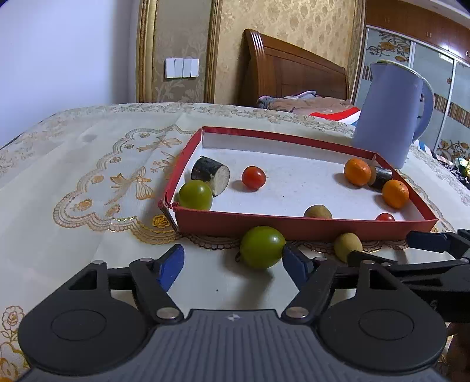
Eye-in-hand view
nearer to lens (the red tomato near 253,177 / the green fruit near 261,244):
green fruit
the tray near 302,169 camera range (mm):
308
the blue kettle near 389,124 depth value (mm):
359
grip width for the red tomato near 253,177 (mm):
27
